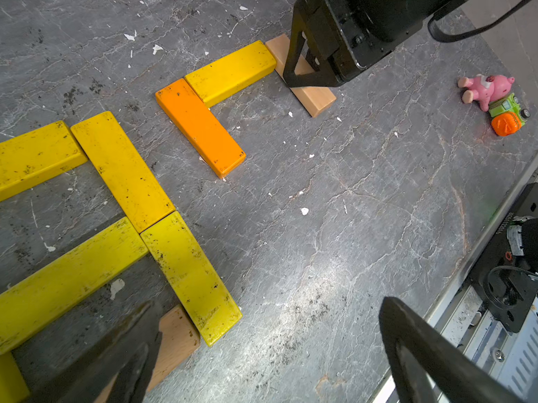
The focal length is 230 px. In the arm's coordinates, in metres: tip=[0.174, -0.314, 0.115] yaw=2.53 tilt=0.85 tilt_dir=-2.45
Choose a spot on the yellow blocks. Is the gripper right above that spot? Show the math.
Yellow blocks: at (121, 170)
Where the gripper would land: (235, 295)
Offset right in the picture ≈ -0.091 m
Offset up in the picture ≈ 0.084 m
Picture right, in the arm's axes = (cos(yaw), sin(yaw)) = (cos(2.53), sin(2.53)) = (-0.819, 0.574)
Picture up, in the arm's axes = (-sin(yaw), cos(yaw)) = (-0.574, -0.819)
Move = offset right · picture right + offset up · picture up = -0.091 · (-0.819, 0.574) + 0.084 · (-0.574, -0.819) = (0.026, -0.121) m
Target = tip + move = (0.174, -0.314) + (0.026, -0.121) = (0.200, -0.435) m
Length of the move = √(0.026² + (-0.121)²) = 0.124 m
Lined up (within 0.02 m)? 0.124 ≥ 0.02, so no
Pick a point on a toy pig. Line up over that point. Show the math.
Toy pig: at (485, 89)
Where the gripper would land: (235, 295)
Offset right in the picture ≈ 0.334 m
Offset up in the picture ≈ 0.244 m
Picture right, in the arm's axes = (cos(yaw), sin(yaw)) = (cos(2.53), sin(2.53)) = (-0.819, 0.574)
Picture up, in the arm's axes = (-sin(yaw), cos(yaw)) = (-0.574, -0.819)
Move = offset right · picture right + offset up · picture up = 0.334 · (-0.819, 0.574) + 0.244 · (-0.574, -0.819) = (-0.414, -0.008) m
Target = tip + move = (0.174, -0.314) + (-0.414, -0.008) = (-0.240, -0.322) m
Length of the move = √((-0.414)² + (-0.008)²) = 0.414 m
Lined up to begin with (within 0.02 m)? 0.414 ≥ 0.02, so no
